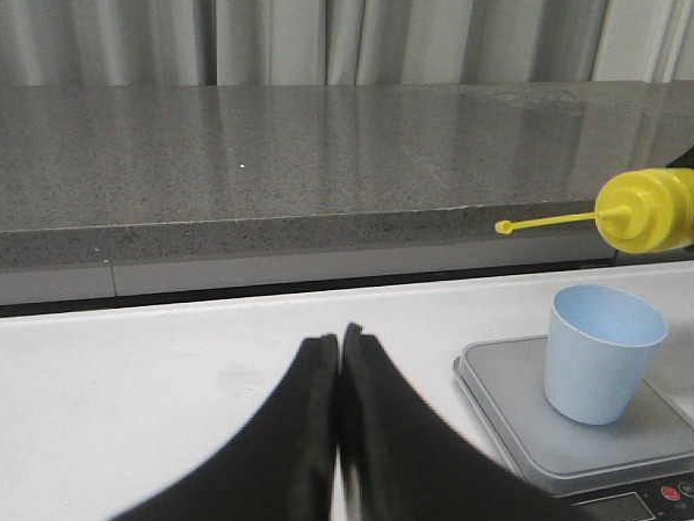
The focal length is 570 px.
Work out how far pixel (591,415) is from the camera's viewpoint. Tell me briefly.

Roughly 0.42 meters.

the depth at pixel (95,233)? Tell me briefly.

Estimated at 0.55 meters.

Is pixel (156,51) or is pixel (36,461) the farther one from the camera? Answer in a sentence.

That would be pixel (156,51).

I need to know if pixel (544,62) is closer than 0.65 meters to the camera. Answer yes or no.

no

distance pixel (544,62) and pixel (591,415)
Tell me briefly.

Somewhere around 1.01 meters.

Can you estimate how far pixel (36,461) is from pixel (95,233)? Answer in a sentence.

I get 0.21 meters.

Pixel (137,474) or pixel (651,262), farther from camera? Tell me briefly.

Probably pixel (651,262).

